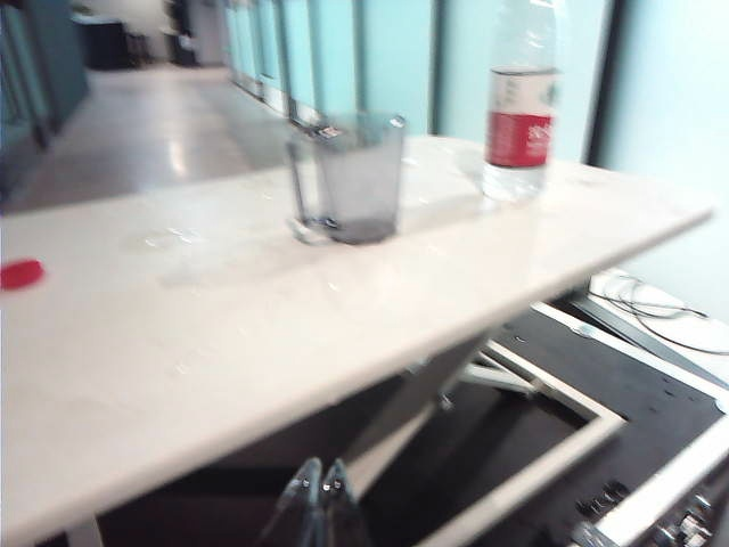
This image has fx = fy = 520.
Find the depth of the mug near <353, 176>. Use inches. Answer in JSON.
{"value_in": 16.9}
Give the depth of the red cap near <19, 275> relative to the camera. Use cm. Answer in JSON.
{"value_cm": 40.6}
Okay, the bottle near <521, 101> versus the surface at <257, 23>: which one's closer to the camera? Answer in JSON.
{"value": "bottle near <521, 101>"}
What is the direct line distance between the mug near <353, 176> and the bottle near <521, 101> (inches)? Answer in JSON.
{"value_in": 7.6}
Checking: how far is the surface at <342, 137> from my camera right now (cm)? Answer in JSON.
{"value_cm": 41.2}
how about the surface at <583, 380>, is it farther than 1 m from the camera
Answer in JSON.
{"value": false}
